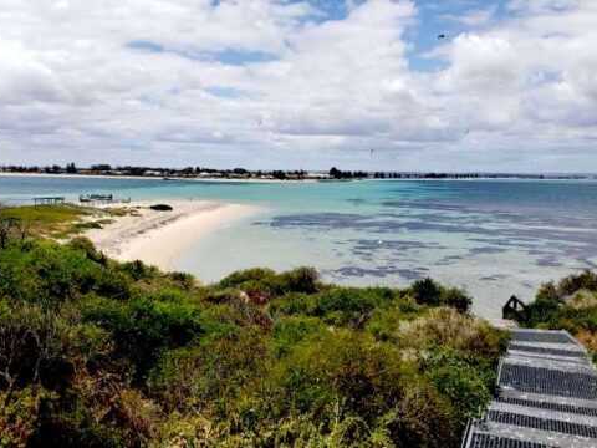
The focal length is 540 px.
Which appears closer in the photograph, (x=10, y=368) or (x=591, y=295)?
(x=10, y=368)

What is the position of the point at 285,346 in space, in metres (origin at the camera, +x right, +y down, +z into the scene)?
(-0.29, 2.74, 12.06)

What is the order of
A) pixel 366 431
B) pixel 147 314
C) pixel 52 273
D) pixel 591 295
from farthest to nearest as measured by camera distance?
pixel 591 295 → pixel 52 273 → pixel 147 314 → pixel 366 431

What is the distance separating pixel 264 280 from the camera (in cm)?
2811

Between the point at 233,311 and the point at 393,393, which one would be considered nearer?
the point at 393,393

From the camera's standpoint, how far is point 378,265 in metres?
39.0

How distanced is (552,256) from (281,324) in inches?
1385

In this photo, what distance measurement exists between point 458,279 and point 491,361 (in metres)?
21.2

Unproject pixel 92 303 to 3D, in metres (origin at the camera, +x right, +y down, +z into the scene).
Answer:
(-5.83, 2.24, 15.31)

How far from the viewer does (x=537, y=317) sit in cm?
2365

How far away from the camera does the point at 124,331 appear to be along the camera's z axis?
44.5 ft

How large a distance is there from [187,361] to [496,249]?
41.2 meters

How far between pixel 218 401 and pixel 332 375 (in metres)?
1.84

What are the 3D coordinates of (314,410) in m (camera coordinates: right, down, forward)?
(0.22, 2.57, 7.47)

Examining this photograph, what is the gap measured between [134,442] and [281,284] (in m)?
19.0

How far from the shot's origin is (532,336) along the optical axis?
17.8 m

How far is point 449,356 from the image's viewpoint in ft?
40.3

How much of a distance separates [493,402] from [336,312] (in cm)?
1095

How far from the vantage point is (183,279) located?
30.2m

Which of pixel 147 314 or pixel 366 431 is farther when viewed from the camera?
pixel 147 314

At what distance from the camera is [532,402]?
34.5 feet

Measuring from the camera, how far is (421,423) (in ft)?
27.6

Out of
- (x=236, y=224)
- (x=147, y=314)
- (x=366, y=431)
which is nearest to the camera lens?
(x=366, y=431)
